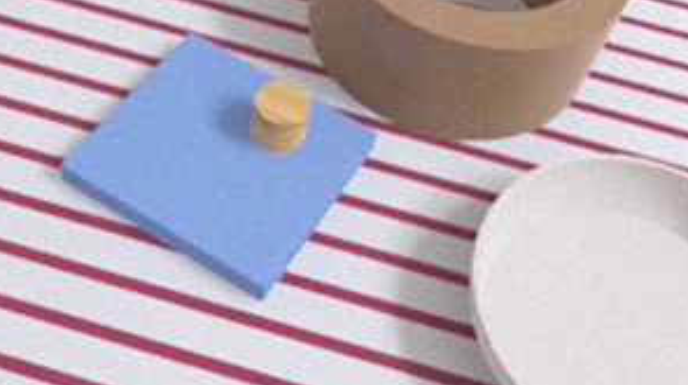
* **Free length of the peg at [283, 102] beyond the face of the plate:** 1.6 centimeters
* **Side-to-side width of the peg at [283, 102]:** 1.8 centimeters
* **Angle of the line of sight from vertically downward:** 36°
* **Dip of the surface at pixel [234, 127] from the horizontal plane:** 0°
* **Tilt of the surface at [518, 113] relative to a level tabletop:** 90°
